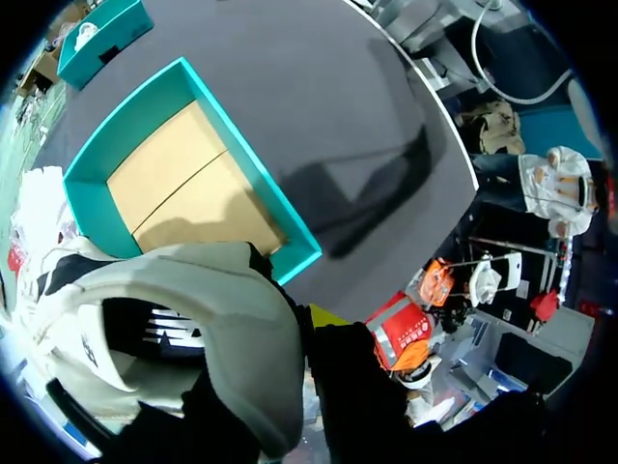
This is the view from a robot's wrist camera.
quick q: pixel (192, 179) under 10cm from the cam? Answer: Nope
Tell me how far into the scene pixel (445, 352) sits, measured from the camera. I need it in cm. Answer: 163.8cm
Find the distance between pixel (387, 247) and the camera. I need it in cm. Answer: 45.2cm
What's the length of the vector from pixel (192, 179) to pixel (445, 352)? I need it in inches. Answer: 110.2in
